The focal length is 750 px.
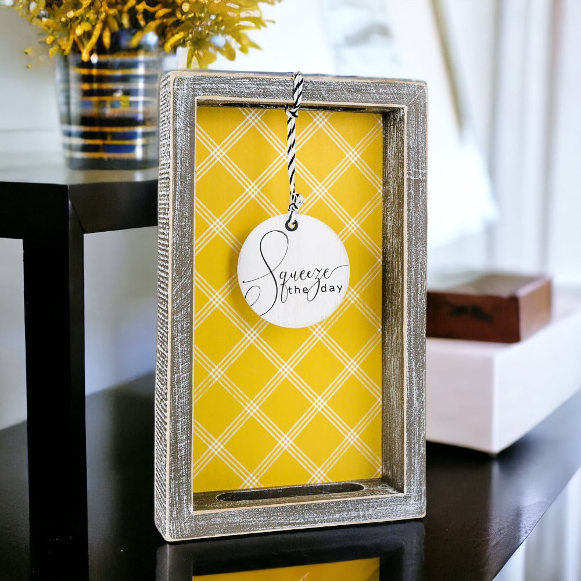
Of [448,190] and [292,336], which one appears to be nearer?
[292,336]

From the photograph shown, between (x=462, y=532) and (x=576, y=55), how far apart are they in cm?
108

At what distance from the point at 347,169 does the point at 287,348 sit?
0.49 feet

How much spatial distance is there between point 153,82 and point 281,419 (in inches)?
15.7

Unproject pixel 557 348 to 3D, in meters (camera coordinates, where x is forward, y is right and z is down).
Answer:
(0.85, 0.31, 0.07)

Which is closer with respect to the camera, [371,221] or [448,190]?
[371,221]

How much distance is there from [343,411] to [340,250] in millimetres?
136

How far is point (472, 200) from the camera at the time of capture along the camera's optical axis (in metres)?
1.46

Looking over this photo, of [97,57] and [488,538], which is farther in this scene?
[97,57]

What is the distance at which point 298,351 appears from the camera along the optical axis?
586 millimetres

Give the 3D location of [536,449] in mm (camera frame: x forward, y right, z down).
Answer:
(775, 256, 165)

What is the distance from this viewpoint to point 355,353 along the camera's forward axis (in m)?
0.60

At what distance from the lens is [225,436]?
22.5 inches

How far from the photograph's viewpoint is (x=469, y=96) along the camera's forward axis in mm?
1472

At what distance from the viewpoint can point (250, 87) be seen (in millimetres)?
521

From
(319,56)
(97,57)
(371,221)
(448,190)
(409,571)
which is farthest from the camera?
(448,190)

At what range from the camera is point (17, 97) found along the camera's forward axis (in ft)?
2.76

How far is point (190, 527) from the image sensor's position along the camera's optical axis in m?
0.53

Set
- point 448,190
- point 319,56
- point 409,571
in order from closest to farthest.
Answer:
1. point 409,571
2. point 319,56
3. point 448,190

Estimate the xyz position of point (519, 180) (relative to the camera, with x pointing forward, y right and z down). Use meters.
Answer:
(1.45, 0.44, -0.21)

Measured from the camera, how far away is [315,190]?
579mm

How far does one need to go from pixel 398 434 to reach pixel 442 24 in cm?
108

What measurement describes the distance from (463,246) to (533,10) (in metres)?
0.46
